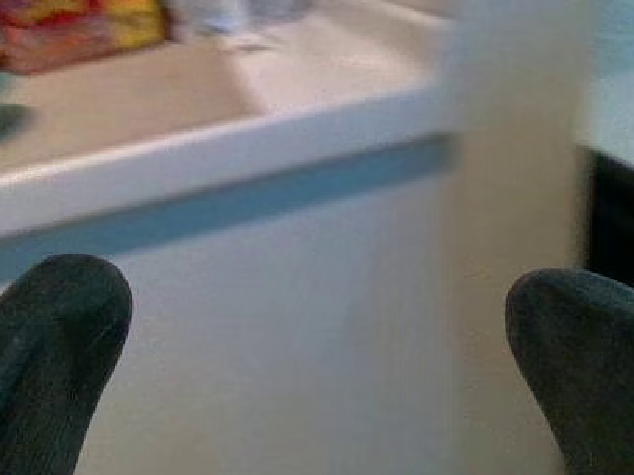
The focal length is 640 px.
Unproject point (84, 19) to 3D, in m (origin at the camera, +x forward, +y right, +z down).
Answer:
(0.647, -0.243, -0.229)

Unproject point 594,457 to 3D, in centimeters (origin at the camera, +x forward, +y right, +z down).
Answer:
(8.3, 3.5, 2.8)

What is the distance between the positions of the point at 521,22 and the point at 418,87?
68 millimetres

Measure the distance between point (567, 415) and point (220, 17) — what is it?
63.6 cm

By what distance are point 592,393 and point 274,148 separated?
307mm

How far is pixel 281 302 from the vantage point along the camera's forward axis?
43.9 cm

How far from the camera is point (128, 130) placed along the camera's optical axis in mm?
393

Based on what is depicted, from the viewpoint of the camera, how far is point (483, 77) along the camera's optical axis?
0.39m

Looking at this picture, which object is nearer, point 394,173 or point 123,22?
point 394,173

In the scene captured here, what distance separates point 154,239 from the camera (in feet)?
1.28

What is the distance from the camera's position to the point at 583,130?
421 millimetres

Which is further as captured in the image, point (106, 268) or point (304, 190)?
point (304, 190)

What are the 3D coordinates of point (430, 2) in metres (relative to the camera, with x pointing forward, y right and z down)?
(0.399, 0.070, -0.146)

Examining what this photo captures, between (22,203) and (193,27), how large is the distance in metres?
0.37

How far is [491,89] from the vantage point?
0.39 meters

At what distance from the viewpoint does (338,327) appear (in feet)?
1.51

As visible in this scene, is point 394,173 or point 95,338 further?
point 394,173

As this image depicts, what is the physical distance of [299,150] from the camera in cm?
38.0

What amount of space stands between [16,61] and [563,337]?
694 millimetres

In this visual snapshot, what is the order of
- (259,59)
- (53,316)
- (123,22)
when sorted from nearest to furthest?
(53,316), (259,59), (123,22)

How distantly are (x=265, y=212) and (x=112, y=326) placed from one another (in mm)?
311

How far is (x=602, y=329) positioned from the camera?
3.24 inches

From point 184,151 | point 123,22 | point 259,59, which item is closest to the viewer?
point 184,151
